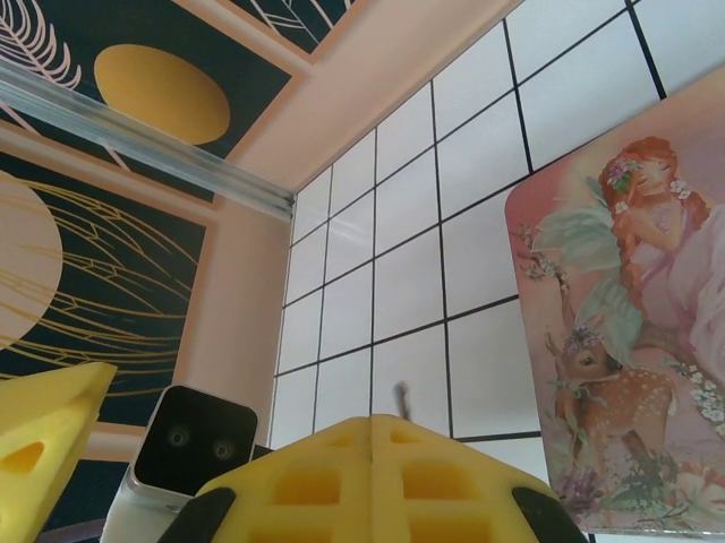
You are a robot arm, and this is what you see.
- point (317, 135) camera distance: 0.67 m.
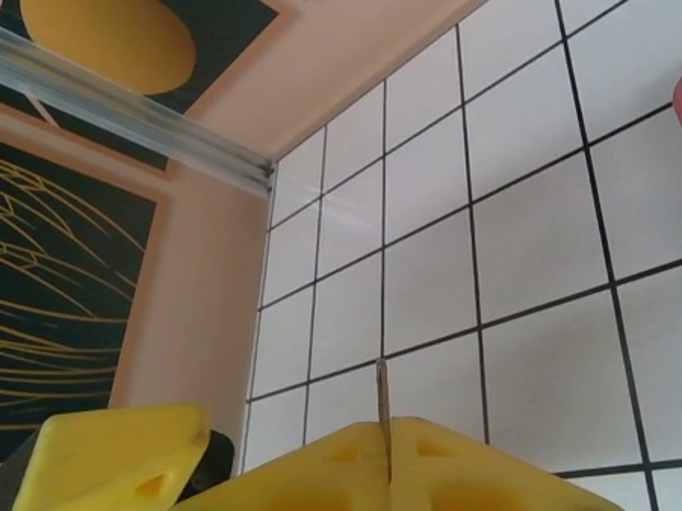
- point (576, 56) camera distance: 0.41 m.
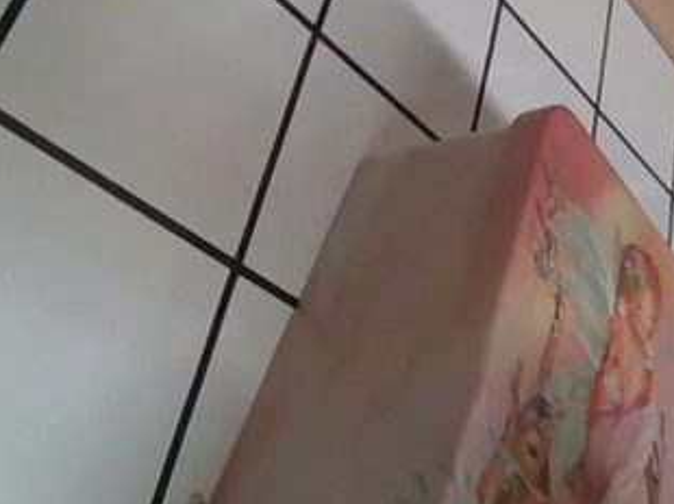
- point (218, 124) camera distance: 0.28 m.
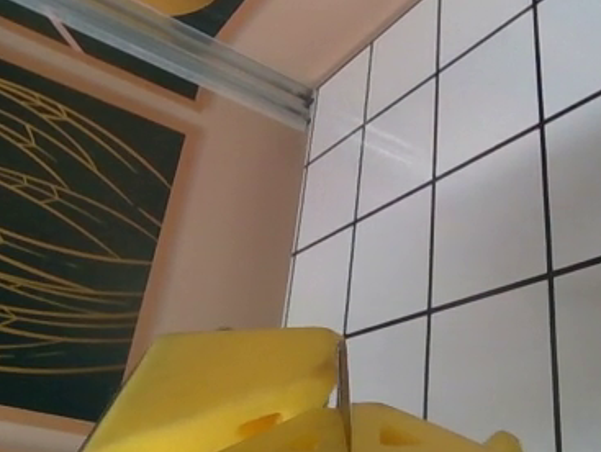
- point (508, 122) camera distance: 0.42 m.
